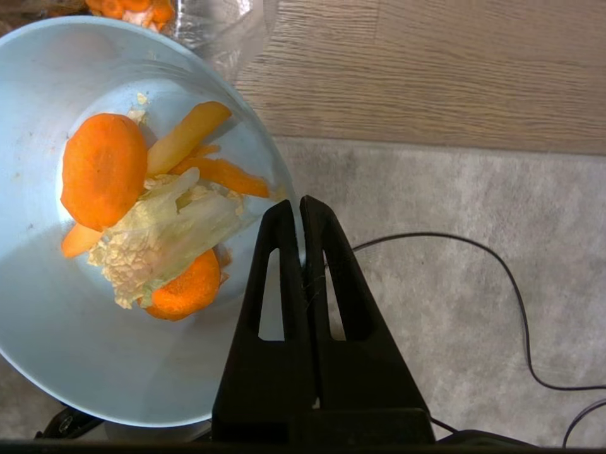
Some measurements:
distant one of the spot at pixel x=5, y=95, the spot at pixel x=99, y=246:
The spot at pixel x=99, y=246.
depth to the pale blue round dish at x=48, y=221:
15 cm.
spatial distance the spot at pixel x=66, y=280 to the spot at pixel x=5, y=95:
7 cm.
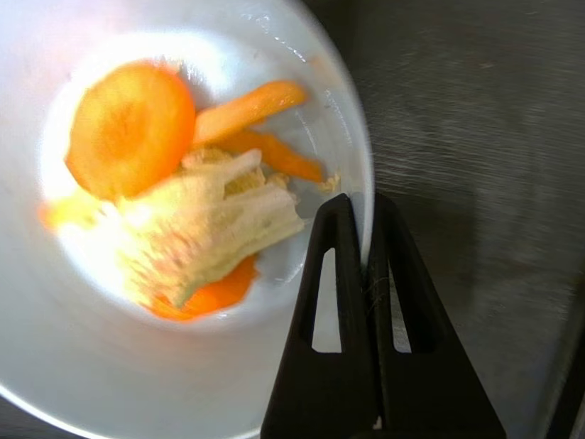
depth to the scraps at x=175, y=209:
14 cm.
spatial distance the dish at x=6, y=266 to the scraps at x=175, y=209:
5 cm.
